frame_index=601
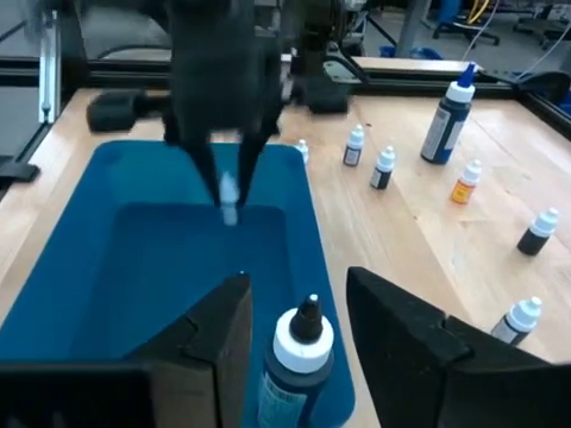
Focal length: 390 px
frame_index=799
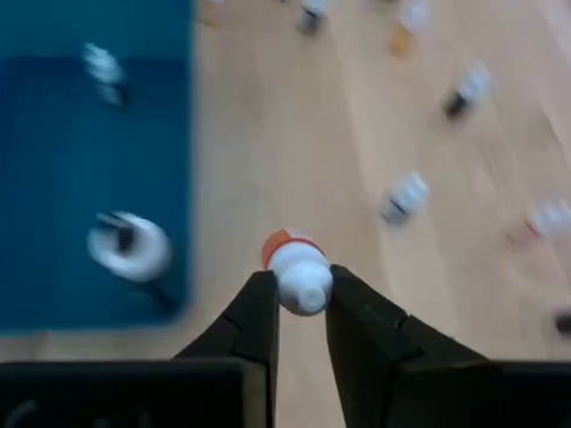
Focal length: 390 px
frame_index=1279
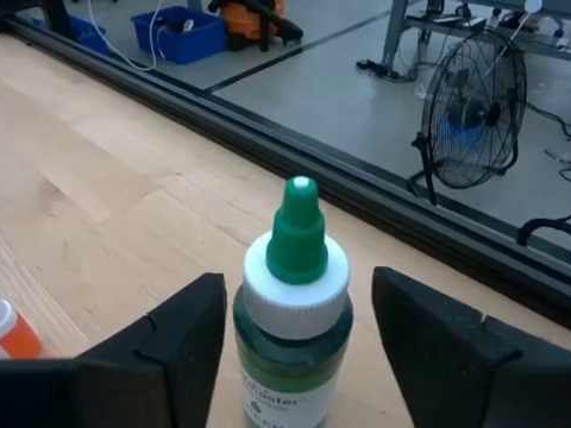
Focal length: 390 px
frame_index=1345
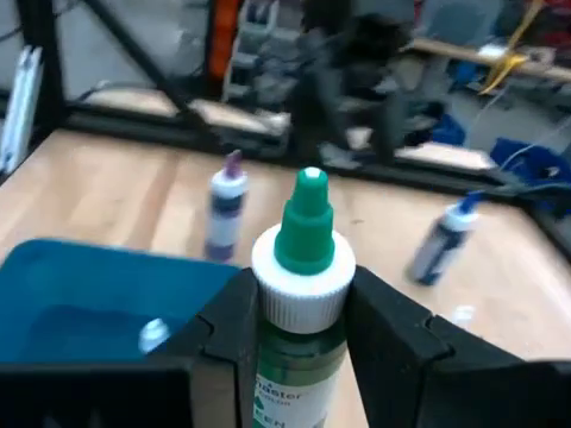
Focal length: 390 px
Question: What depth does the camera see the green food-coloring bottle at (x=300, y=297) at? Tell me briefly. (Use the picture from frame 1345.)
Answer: Depth: 0.090 metres.

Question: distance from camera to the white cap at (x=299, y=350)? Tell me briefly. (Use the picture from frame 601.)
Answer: 0.176 metres, roughly.

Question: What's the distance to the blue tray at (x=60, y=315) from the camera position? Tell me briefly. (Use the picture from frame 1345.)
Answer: Around 0.310 metres.

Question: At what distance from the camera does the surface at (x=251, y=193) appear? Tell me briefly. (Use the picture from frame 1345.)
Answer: About 0.509 metres from the camera.

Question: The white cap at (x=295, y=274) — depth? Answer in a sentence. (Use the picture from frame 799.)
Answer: It's 0.097 metres away.

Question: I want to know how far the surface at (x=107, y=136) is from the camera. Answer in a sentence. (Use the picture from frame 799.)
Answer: It's about 0.300 metres away.

